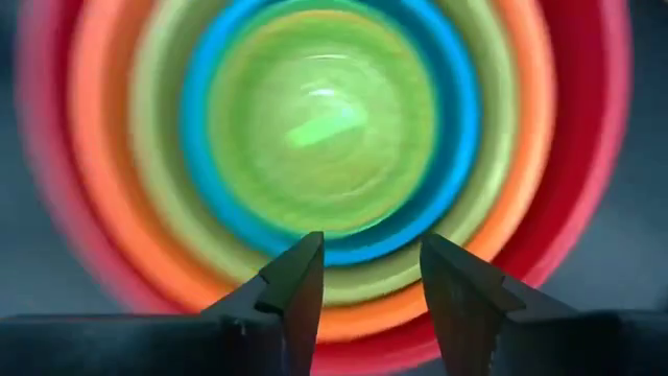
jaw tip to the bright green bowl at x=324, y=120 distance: 111mm
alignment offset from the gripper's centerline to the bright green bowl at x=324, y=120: left: 17mm, up: 23mm
